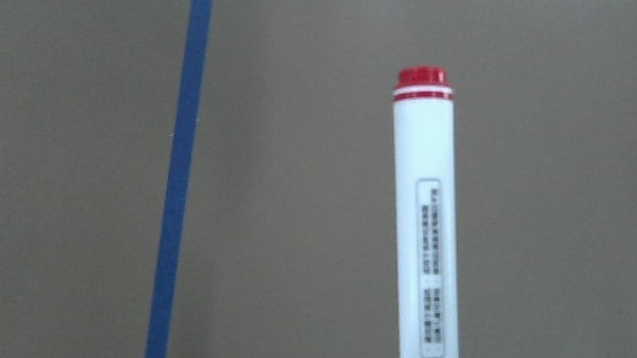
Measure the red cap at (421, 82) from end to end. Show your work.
Actual size: about 1.2 cm
Edge pixels: (398, 83), (447, 82)
Size in pixels = sqrt((447 - 398)^2 + (83 - 82)^2) = 49 px
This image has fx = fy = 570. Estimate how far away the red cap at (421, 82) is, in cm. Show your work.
Depth = focal length * actual size / size in pixels = 570 * 1.2 / 49 = 14.0 cm
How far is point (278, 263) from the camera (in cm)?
28.7
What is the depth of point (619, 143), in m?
0.305
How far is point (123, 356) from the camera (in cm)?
27.9
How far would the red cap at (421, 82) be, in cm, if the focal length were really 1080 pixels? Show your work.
Depth = focal length * actual size / size in pixels = 1080 * 1.2 / 49 = 26.4 cm
